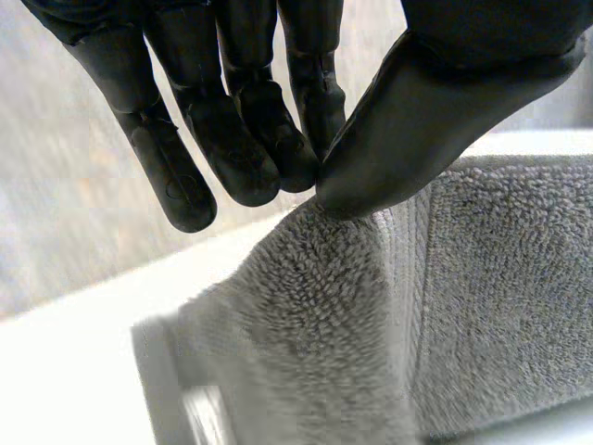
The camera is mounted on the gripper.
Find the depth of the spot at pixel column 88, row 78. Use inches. 20.7
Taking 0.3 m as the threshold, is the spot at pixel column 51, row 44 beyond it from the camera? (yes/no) Yes.
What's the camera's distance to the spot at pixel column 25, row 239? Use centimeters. 52.4
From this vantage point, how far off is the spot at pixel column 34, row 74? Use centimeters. 49.6
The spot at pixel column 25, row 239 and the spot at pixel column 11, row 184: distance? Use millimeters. 81
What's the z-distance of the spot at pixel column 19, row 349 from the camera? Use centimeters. 45.6
